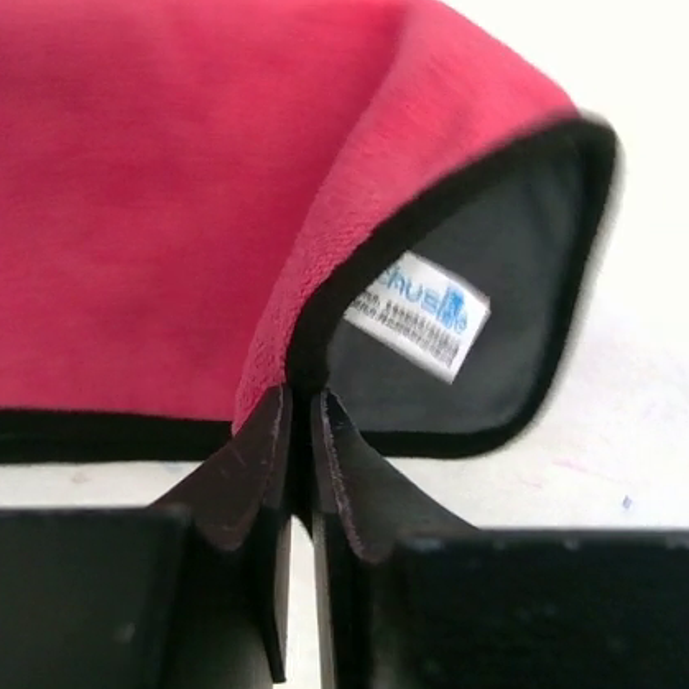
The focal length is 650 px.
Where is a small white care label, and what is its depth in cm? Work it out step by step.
Location: (438, 323)
Edge pixels: (396, 350), (446, 271)
Apparent span = √((446 − 396)² + (350 − 271)²) = 93 px
Actual span ≈ 3.1 cm
Depth = focal length × actual span / apparent span = 650 × 3.1 / 93 = 21.7 cm
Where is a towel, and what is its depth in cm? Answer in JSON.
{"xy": [117, 193], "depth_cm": 19.2}
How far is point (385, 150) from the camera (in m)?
0.16
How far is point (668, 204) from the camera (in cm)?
22.0
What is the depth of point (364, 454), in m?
0.10
